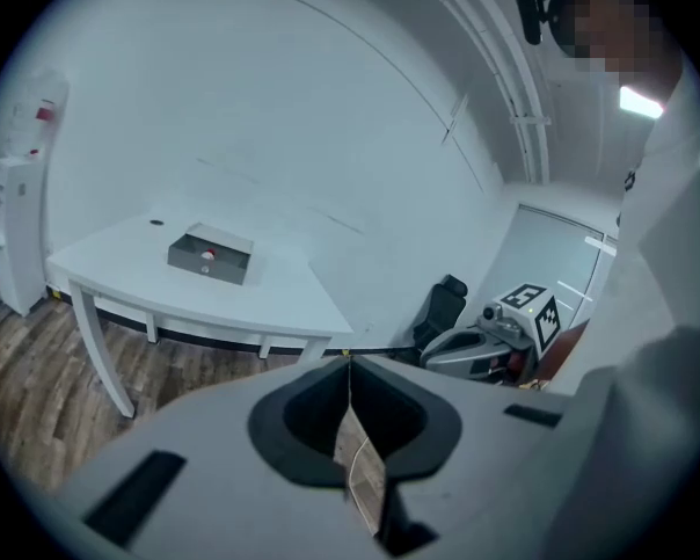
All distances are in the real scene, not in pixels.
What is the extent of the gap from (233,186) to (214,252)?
0.355 meters

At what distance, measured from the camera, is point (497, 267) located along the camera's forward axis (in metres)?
1.598

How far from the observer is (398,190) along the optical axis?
3.244ft

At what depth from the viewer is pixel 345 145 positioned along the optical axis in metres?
0.737

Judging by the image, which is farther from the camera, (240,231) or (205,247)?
(240,231)

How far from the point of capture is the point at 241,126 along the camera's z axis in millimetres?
507

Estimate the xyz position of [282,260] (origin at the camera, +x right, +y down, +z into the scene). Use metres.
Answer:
(-0.327, -0.094, 0.807)

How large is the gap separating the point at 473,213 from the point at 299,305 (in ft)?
5.960

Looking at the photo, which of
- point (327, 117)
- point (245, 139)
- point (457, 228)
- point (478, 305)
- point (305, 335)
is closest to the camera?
point (305, 335)

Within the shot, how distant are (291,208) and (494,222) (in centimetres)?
230.8

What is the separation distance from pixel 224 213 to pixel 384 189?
852mm

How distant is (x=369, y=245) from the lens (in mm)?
1080

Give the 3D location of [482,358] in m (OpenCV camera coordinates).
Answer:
(0.151, 0.092, 0.163)

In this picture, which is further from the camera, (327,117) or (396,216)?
(396,216)

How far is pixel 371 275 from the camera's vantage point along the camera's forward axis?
3.969ft

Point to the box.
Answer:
(210, 255)

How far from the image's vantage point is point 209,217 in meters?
0.618

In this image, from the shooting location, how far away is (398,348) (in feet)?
6.327
